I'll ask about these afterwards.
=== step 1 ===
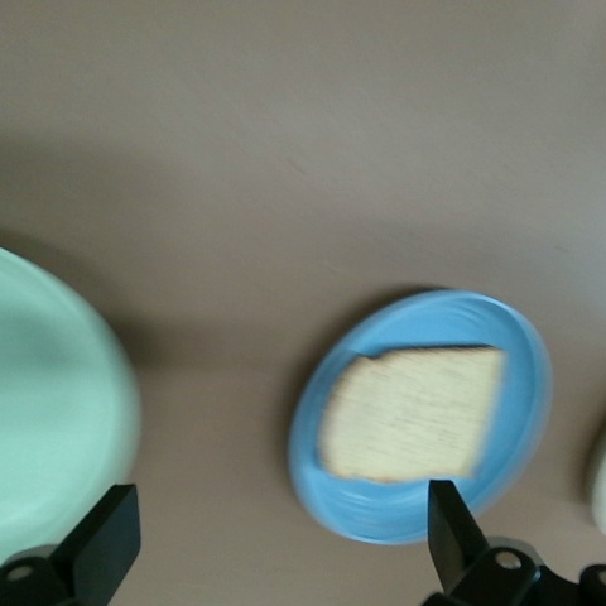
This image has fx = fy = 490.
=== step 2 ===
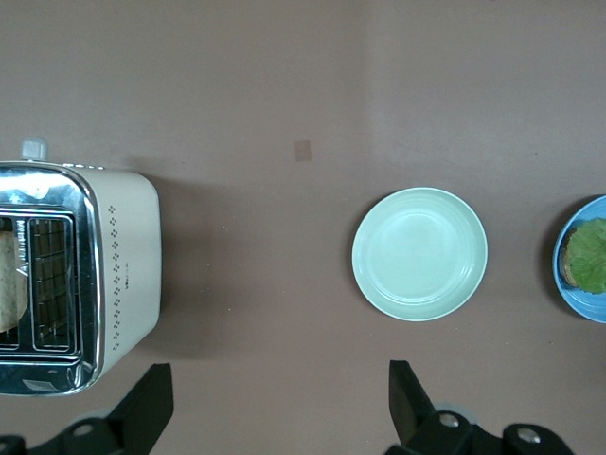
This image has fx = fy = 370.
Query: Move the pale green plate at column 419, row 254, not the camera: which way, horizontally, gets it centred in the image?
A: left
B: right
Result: A: left
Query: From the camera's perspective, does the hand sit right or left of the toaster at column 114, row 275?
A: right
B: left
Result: A: right
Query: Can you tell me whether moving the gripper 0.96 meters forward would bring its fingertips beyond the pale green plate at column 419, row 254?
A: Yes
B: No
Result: A: Yes
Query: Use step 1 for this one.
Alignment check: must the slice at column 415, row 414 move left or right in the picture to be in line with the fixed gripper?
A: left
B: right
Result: A: left
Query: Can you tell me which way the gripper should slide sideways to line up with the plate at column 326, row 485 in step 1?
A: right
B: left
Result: A: right
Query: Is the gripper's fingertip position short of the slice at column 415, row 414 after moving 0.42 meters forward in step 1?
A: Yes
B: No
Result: B: No
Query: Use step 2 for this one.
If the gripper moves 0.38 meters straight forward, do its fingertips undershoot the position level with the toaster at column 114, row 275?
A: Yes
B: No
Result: B: No
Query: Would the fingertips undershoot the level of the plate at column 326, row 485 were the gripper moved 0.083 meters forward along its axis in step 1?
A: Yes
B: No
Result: A: Yes
